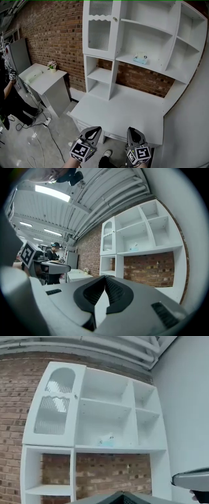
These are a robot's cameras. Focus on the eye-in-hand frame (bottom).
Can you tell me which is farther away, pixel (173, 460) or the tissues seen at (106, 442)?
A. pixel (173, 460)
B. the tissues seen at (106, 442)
A. pixel (173, 460)
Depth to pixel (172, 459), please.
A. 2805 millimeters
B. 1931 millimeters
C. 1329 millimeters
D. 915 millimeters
D. 915 millimeters
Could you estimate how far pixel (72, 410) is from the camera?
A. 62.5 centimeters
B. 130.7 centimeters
A. 62.5 centimeters
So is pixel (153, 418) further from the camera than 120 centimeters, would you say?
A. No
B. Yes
A. No
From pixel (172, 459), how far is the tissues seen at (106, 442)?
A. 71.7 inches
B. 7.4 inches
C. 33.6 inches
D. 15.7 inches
C. 33.6 inches
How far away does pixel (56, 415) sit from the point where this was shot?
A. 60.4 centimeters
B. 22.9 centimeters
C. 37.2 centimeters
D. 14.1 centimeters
A. 60.4 centimeters
